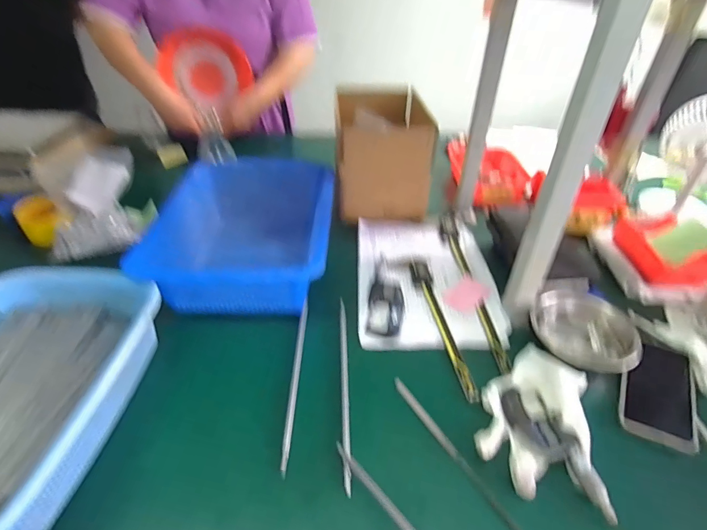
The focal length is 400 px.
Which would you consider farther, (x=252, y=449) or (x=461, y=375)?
(x=461, y=375)

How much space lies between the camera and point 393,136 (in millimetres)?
759

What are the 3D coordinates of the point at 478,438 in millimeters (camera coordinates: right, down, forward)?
(134, 186, 425)

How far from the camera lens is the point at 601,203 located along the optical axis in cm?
75.2

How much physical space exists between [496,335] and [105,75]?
4.545 ft

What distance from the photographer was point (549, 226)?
1.565 ft

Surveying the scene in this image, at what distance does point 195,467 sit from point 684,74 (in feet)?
5.71

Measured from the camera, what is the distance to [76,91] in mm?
1267

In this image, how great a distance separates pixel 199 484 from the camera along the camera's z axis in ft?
1.39

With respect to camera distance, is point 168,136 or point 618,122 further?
point 168,136

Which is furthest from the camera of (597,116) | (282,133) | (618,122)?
(282,133)

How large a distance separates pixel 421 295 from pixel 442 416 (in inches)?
8.00

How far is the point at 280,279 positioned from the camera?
53.4 cm

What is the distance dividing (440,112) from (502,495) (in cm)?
102.2

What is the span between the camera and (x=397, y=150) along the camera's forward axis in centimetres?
75.9

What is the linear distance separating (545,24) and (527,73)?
4.06 inches

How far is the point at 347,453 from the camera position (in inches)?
16.89

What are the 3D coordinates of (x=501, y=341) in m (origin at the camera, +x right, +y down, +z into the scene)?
(0.209, 0.108, 0.561)

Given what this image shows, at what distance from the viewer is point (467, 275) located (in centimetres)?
66.5

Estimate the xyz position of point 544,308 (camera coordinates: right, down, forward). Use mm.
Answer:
(264, 60, 551)

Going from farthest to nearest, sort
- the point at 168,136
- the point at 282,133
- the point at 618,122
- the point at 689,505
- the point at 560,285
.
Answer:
the point at 282,133, the point at 168,136, the point at 618,122, the point at 560,285, the point at 689,505

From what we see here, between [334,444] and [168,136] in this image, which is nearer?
[334,444]

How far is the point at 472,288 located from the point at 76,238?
0.68 meters
